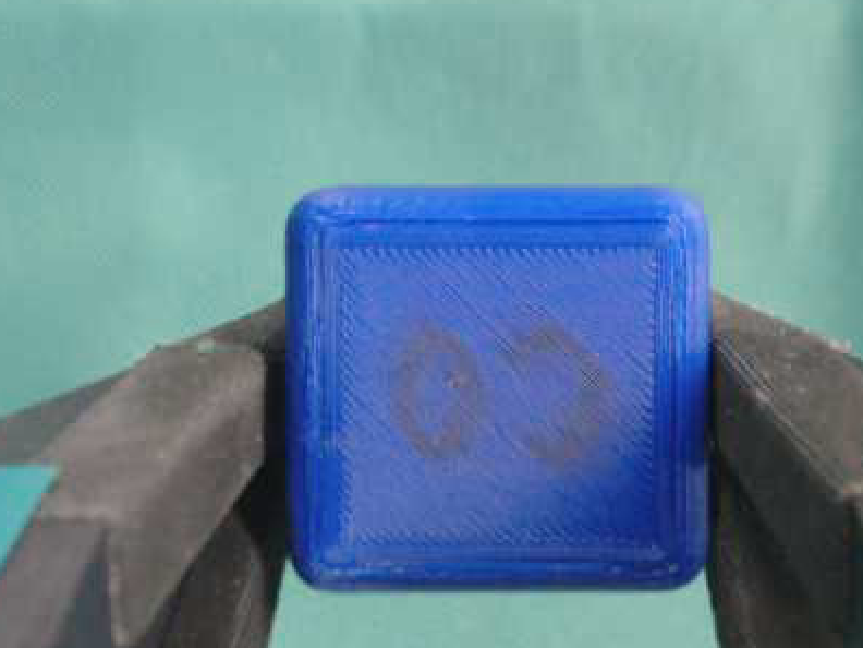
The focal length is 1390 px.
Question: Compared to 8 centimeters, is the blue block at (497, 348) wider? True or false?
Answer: false

